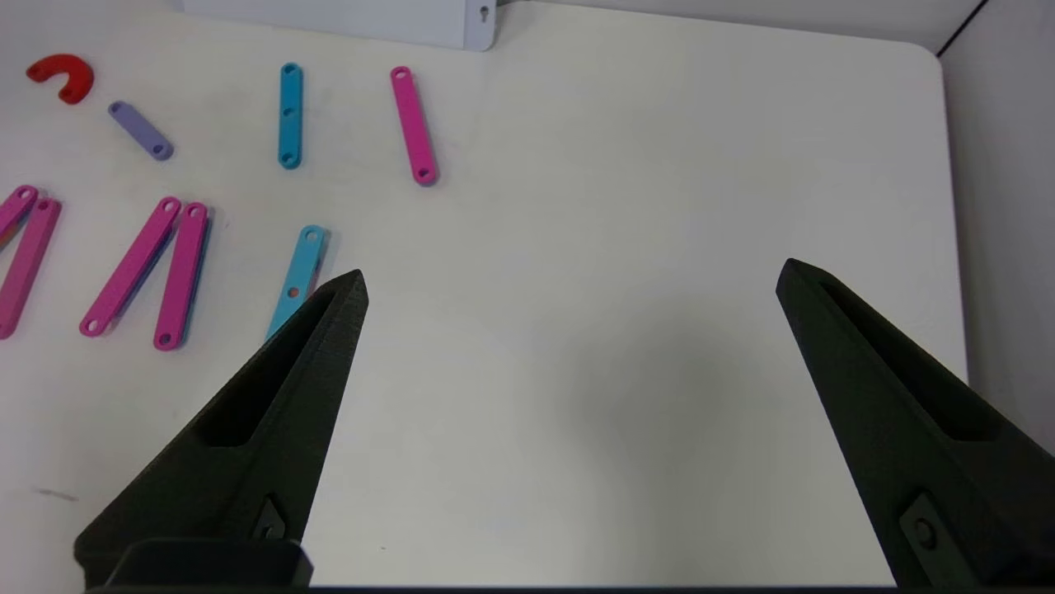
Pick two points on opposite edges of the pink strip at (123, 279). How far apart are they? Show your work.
Actual size ~ 12.9 cm
Edge pixels: (87, 336), (177, 199)
Apparent size = sqrt((177 - 87)**2 + (336 - 199)**2) = 164 px
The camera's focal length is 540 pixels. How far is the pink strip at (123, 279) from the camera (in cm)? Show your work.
Depth = focal length * actual size / apparent size = 540 * 12.9 / 164 = 42.5 cm
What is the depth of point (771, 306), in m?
0.41
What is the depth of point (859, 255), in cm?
42.4
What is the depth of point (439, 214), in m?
0.45
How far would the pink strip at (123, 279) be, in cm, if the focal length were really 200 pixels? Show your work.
Depth = focal length * actual size / apparent size = 200 * 12.9 / 164 = 15.7 cm
